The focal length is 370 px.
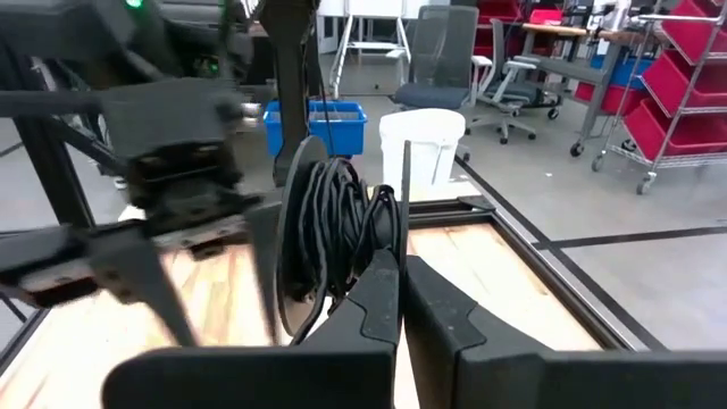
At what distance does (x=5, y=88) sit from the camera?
460mm

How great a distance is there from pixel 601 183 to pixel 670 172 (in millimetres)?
736

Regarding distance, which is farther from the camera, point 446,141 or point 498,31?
point 498,31

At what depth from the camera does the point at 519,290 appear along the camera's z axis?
56.4 centimetres

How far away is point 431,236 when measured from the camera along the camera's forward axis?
0.681 meters

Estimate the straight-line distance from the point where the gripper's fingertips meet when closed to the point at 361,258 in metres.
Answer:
0.017

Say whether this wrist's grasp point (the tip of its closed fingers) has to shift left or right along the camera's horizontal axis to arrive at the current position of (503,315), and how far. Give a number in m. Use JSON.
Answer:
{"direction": "right", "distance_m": 0.185}

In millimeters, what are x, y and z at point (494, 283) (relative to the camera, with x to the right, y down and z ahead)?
(203, 122, 575)

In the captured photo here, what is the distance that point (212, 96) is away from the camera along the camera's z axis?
0.578ft

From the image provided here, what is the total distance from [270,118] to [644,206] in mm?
2442

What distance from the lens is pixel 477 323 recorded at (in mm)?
65

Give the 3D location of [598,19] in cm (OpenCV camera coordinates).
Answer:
(180.0, -143.9, 281.0)

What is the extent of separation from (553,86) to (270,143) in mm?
3074

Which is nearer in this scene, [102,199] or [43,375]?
[43,375]

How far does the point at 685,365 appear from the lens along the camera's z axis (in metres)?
0.035

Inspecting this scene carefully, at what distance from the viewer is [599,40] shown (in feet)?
9.613

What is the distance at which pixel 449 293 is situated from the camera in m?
0.078

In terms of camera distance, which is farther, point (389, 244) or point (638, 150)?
point (638, 150)

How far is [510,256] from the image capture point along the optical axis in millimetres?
637

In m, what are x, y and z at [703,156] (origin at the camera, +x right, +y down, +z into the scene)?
(2.375, -0.349, 2.552)

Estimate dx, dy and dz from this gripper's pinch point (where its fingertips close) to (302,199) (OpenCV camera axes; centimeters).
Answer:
(-3.2, -2.1, 1.8)

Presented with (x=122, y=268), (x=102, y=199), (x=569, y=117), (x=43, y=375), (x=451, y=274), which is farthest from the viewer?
(x=569, y=117)

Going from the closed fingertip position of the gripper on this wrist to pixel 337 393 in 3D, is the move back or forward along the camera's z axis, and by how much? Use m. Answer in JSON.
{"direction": "back", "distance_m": 0.074}

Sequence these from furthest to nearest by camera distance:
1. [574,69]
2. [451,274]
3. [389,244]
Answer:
[574,69] > [451,274] > [389,244]

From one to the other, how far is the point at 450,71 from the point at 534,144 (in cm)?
113.4

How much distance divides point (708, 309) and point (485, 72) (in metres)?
2.230

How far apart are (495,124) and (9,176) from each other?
3.984m
